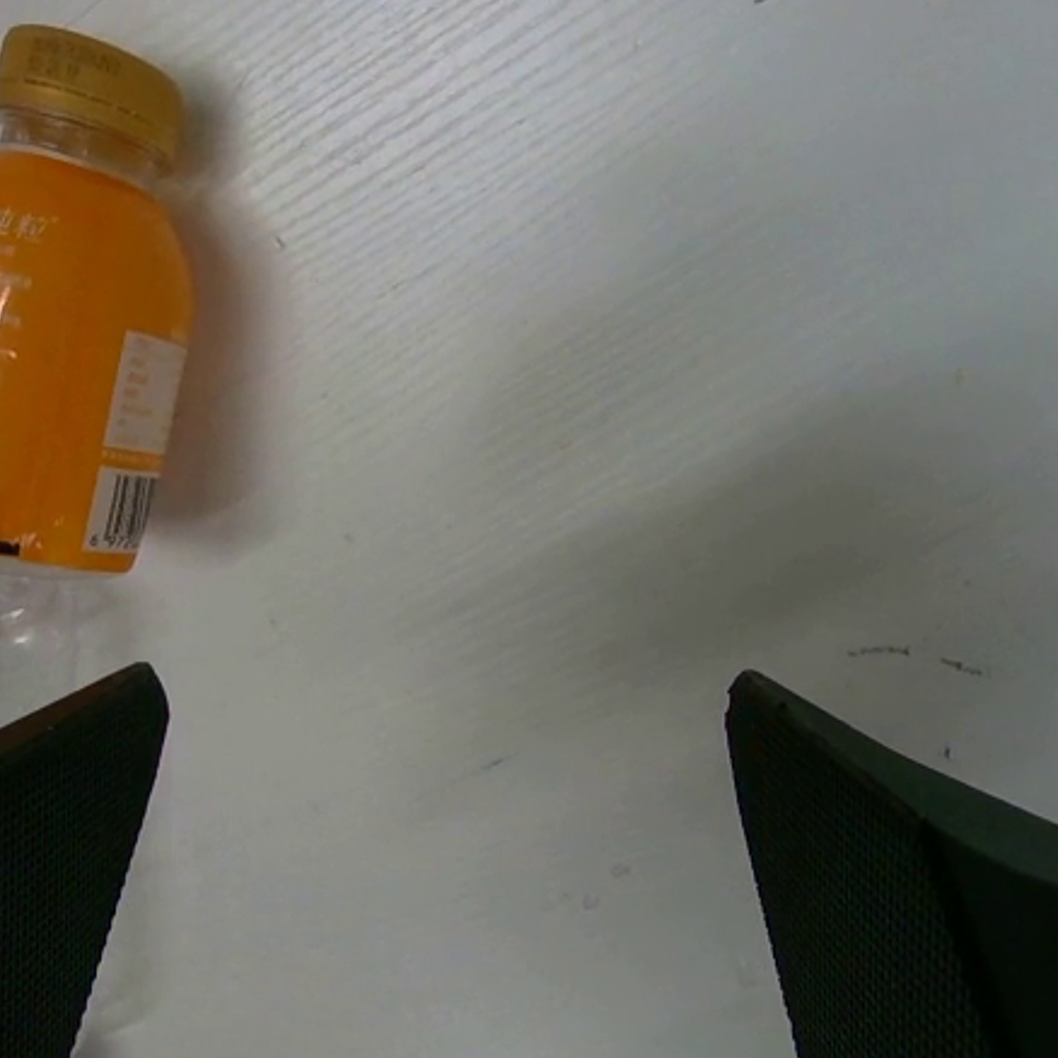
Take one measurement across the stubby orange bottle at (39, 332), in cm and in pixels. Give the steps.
True size ≈ 11.6 cm
Edge pixels: (1, 564), (89, 37)
Size in pixels = sqrt((89 - 1)^2 + (564 - 37)^2) = 534 px
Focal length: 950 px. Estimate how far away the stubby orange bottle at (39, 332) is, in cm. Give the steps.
Distance = focal length * true size / size in pixels = 950 * 11.6 / 534 = 20.6 cm
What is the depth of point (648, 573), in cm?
25.7
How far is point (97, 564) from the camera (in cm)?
21.9
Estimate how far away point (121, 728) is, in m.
0.133
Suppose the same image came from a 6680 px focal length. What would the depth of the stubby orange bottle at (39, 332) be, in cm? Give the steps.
Distance = focal length * true size / size in pixels = 6680 * 11.6 / 534 = 145.1 cm
